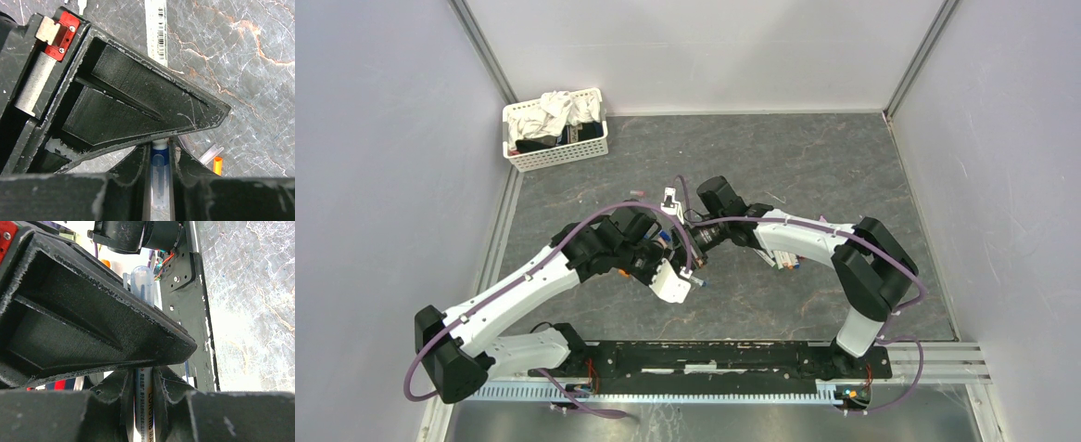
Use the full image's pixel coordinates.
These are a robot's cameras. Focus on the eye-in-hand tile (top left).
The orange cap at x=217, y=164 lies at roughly 11.6 inches from the camera.
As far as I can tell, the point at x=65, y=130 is 4.3 inches from the camera.
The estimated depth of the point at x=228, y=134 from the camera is 11.0 inches.
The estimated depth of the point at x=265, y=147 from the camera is 10.1 inches.
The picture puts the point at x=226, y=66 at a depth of 9.8 inches.
